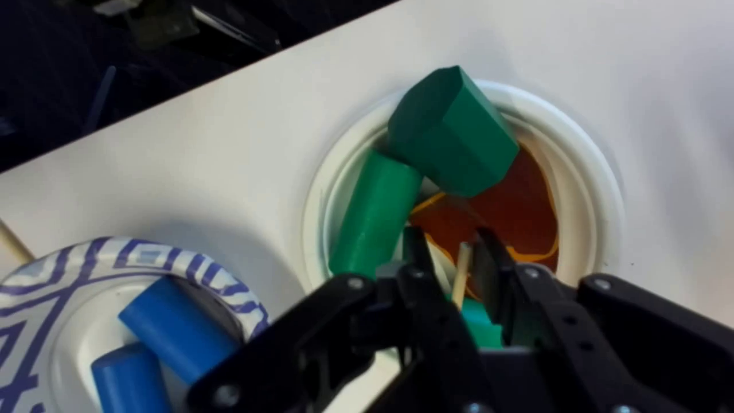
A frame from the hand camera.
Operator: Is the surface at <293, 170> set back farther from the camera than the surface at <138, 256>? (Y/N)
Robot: Y.
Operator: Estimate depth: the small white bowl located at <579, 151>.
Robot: 196 millimeters.
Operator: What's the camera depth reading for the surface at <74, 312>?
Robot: 220 millimeters.
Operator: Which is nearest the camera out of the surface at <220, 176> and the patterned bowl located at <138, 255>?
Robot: The patterned bowl located at <138, 255>.
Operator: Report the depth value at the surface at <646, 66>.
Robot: 200 millimeters.
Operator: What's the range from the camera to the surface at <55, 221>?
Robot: 248 millimeters.
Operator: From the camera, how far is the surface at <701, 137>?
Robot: 203 millimeters.
